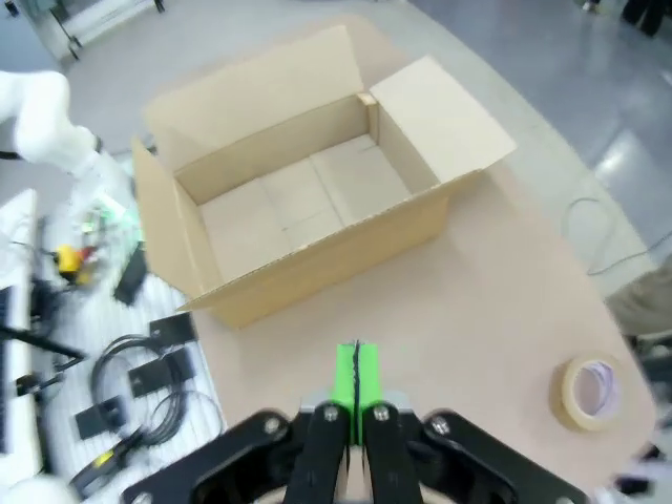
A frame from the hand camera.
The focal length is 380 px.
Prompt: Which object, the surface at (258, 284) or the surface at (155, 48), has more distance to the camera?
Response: the surface at (155, 48)

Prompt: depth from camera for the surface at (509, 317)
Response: roughly 0.52 meters

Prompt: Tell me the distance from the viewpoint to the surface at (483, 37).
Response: roughly 2.10 meters

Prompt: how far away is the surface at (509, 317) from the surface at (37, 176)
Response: roughly 3.01 meters

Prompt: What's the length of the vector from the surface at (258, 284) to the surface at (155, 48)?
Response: roughly 2.99 meters

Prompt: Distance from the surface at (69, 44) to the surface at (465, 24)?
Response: roughly 3.70 meters

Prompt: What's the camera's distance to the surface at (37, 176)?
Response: roughly 2.13 meters

